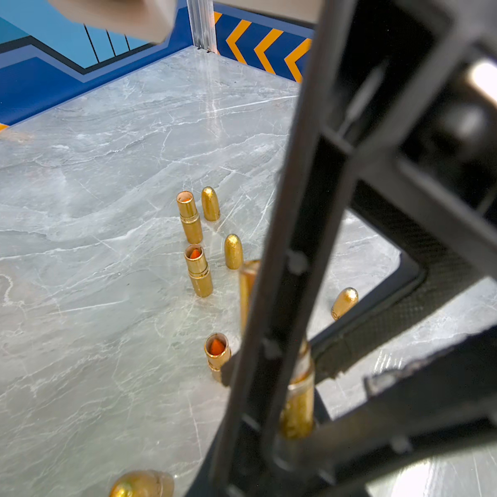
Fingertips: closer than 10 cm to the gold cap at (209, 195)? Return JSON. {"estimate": false}
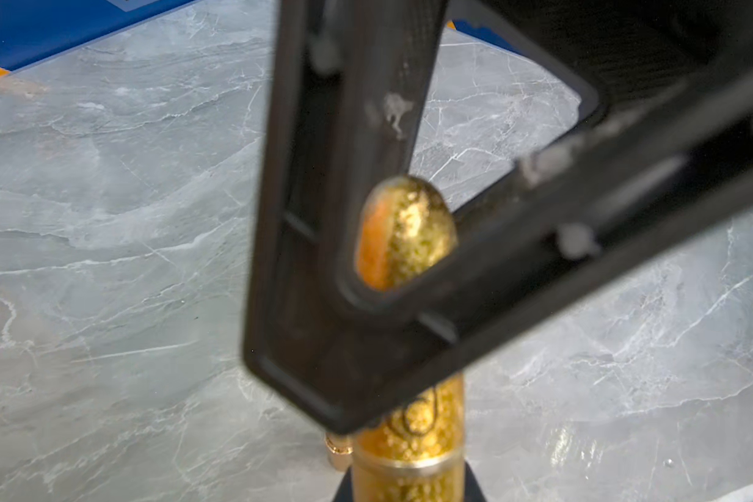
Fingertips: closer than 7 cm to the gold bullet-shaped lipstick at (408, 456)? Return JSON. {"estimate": true}
